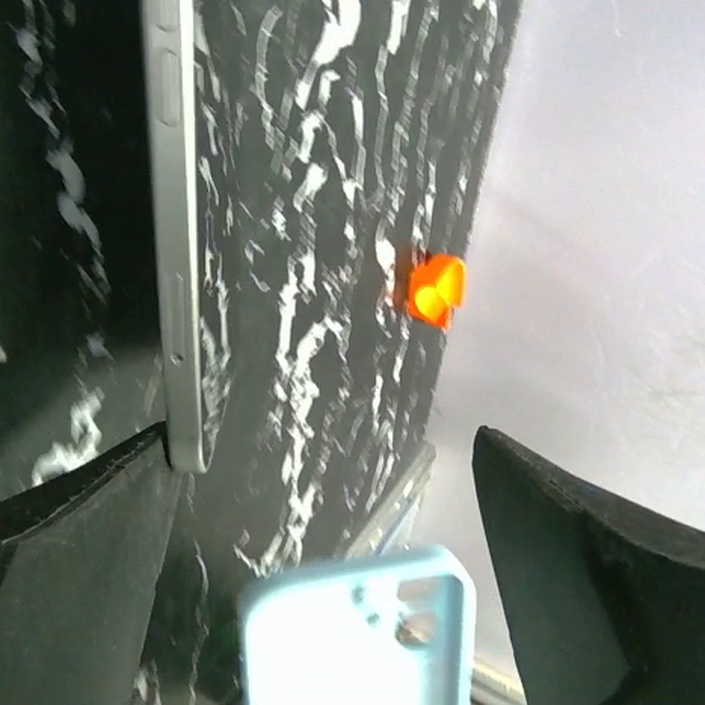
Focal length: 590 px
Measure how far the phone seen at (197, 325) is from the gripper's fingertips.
47 mm.
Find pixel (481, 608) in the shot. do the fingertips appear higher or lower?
Higher.
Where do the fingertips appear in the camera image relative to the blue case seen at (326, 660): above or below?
Above.
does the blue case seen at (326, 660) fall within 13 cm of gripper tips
Yes.
